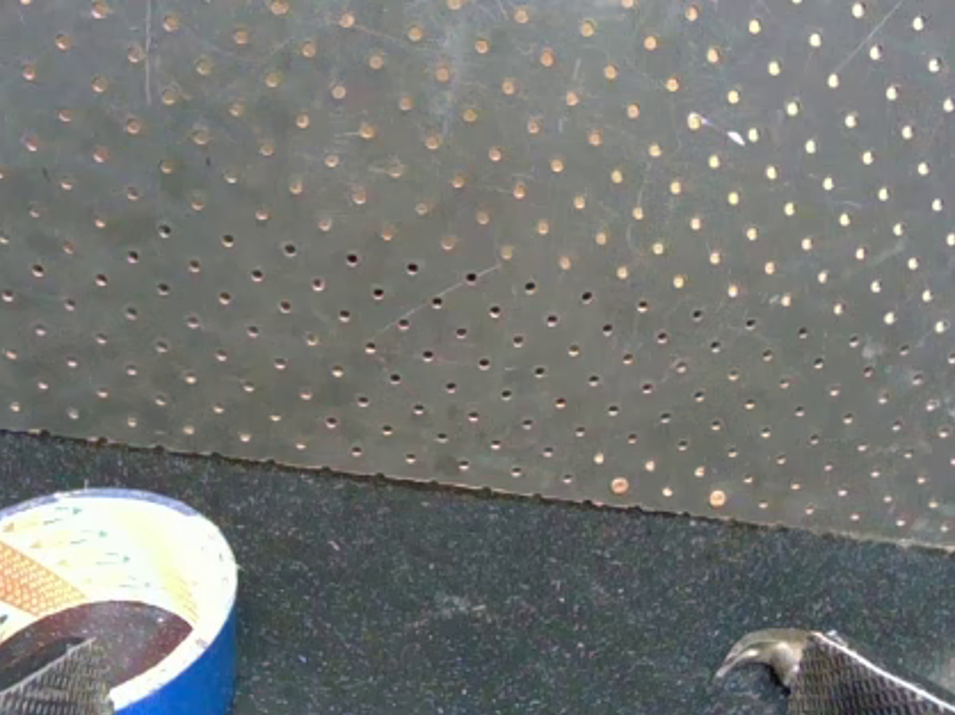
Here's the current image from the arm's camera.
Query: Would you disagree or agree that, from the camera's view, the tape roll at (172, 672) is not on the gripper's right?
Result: agree
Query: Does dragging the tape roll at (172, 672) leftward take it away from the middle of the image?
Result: yes
